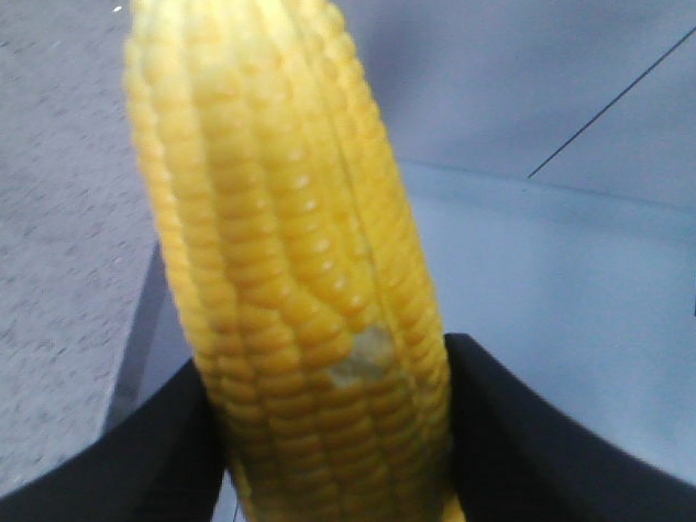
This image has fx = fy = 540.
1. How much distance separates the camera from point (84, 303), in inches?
11.1 inches
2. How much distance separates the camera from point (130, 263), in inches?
11.3 inches
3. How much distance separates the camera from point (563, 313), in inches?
44.3 inches
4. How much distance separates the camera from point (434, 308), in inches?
4.0 inches
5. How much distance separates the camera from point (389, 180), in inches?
3.7 inches
